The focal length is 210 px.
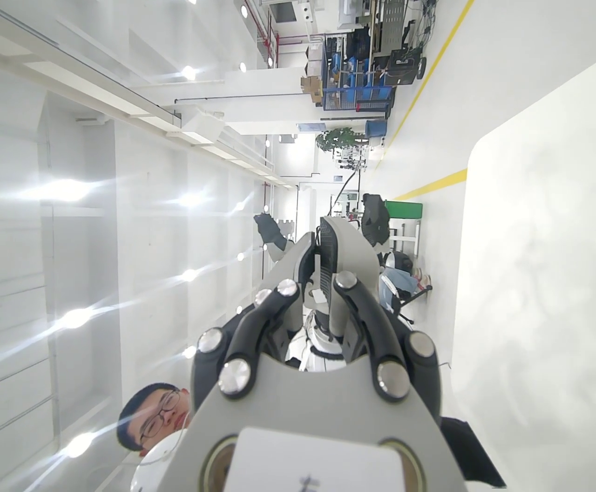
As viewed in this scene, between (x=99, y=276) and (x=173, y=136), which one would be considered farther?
(x=173, y=136)

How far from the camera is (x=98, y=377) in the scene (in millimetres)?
3818

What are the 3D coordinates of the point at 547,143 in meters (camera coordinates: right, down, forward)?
(0.326, -0.122, 0.292)

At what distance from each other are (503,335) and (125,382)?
592.6cm

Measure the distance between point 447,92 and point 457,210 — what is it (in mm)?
1344

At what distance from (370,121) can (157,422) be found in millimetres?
5966

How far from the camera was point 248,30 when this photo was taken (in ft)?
18.18

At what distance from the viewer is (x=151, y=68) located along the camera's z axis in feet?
13.74

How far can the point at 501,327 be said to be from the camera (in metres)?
0.34

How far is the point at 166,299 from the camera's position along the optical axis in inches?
181.52

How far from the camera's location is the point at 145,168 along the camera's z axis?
4.32 m

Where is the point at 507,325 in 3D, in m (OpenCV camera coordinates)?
(0.308, 0.153, 0.334)

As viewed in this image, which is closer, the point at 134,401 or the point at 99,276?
the point at 134,401

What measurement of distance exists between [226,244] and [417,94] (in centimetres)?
584.3

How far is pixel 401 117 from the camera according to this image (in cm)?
388.5

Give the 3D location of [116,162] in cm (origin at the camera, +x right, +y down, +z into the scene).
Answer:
(-368.2, -124.3, 383.2)

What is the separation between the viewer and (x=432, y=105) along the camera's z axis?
2540 millimetres

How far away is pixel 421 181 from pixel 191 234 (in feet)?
17.14

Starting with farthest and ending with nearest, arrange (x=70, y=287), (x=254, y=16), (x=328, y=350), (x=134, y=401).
(x=254, y=16) → (x=70, y=287) → (x=134, y=401) → (x=328, y=350)

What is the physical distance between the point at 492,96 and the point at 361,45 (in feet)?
11.15

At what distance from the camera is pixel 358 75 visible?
168.22 inches

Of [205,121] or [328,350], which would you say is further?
[205,121]

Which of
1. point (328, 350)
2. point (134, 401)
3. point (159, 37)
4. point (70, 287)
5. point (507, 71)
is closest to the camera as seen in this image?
point (328, 350)
